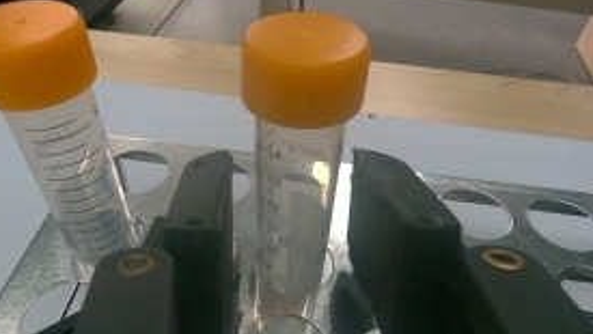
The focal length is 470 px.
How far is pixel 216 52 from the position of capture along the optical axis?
36.6 cm

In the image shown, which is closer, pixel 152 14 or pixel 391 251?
pixel 391 251

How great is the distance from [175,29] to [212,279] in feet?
6.176

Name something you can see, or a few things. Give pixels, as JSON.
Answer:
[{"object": "rack", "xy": [557, 251]}]

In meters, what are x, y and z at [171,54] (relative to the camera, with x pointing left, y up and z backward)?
(0.097, 0.086, -0.359)

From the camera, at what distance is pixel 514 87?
361mm

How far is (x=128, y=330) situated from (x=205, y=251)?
22 mm

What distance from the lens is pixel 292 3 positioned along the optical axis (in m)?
1.468

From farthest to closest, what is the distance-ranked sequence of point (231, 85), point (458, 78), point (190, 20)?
1. point (190, 20)
2. point (458, 78)
3. point (231, 85)

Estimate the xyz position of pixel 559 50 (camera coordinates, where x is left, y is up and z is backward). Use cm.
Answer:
(-100.7, 44.5, -191.7)

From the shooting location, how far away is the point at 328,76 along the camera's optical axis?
0.236ft

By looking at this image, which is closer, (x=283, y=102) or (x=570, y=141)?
(x=283, y=102)

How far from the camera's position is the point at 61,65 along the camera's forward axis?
2.96 inches

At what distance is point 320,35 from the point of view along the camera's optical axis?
0.077 meters

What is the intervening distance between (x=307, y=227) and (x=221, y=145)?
17.4 cm

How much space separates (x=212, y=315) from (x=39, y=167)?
0.045 metres

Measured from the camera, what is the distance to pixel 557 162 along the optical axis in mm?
267

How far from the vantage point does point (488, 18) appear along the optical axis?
2081mm
